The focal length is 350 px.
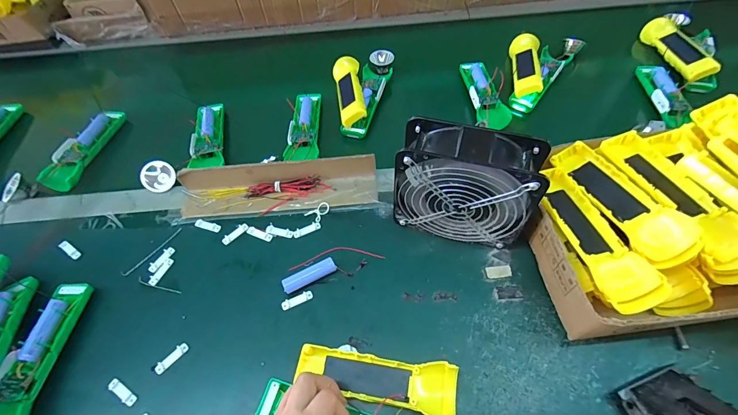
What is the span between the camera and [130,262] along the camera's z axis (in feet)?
1.525

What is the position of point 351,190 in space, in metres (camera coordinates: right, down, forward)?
(-0.025, -0.024, 0.508)

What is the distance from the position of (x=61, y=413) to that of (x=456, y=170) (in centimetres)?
48.6

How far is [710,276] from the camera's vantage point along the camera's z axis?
361mm

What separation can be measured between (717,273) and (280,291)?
46.6cm

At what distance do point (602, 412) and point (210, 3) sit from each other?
3.045 ft

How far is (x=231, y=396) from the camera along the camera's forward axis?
37.9cm

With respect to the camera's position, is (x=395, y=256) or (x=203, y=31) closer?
(x=395, y=256)

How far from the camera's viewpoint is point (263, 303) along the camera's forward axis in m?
0.428

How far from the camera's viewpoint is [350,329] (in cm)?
40.7

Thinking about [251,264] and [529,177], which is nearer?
[529,177]

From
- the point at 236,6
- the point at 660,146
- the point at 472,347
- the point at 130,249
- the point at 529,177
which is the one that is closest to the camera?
the point at 529,177

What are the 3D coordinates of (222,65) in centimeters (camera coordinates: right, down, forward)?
(-35.2, -34.1, 85.1)

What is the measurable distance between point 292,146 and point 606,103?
0.989 meters

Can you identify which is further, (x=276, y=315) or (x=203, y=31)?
(x=203, y=31)

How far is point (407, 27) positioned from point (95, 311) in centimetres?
82.1

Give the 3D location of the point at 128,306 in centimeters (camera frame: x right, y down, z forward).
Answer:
(-29.5, 12.1, 43.3)

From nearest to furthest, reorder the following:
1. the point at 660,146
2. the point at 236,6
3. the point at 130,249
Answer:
the point at 660,146 → the point at 130,249 → the point at 236,6

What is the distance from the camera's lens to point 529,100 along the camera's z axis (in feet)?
1.984

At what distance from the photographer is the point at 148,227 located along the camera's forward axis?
495mm

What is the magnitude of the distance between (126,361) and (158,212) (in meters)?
0.204

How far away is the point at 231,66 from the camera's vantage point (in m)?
0.850

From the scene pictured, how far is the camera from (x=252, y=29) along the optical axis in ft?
2.604
